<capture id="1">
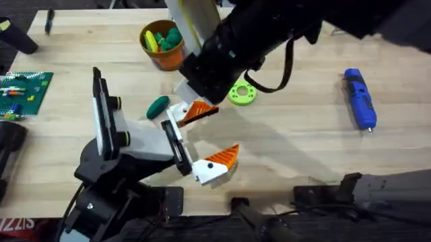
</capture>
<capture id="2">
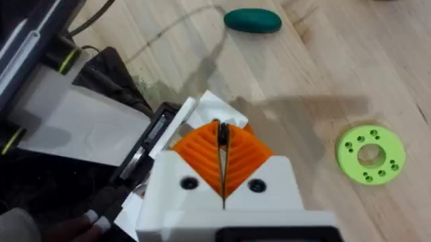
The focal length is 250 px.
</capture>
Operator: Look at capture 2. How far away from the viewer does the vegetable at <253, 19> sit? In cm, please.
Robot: Around 37.3 centimetres.
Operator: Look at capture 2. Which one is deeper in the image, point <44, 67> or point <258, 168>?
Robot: Point <44, 67>.
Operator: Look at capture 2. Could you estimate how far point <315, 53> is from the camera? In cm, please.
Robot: Around 38.1 centimetres.
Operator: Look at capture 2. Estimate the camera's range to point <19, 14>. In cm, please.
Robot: Around 13.2 centimetres.
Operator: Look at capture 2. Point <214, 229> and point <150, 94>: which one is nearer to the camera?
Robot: Point <214, 229>.
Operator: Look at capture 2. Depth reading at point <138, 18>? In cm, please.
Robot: Around 44.5 centimetres.
